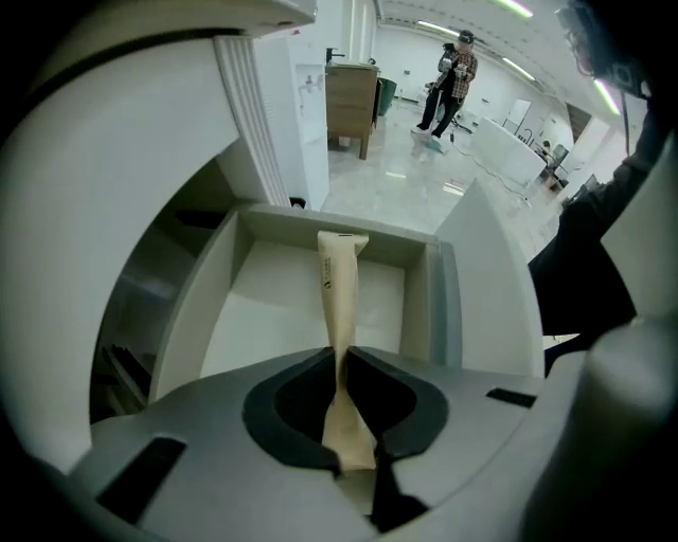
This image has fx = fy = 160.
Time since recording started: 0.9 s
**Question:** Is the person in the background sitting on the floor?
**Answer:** No, the person in the background is standing.

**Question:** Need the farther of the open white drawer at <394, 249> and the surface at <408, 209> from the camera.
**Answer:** surface at <408, 209>

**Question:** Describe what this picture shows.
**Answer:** A gripper with black fingers holds a long tan packet over an open, pale drawer in a bright white room, with a person in a plaid shirt and dark cap standing in the background.

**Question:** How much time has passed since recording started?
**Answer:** 0.9 s have passed since recording started.

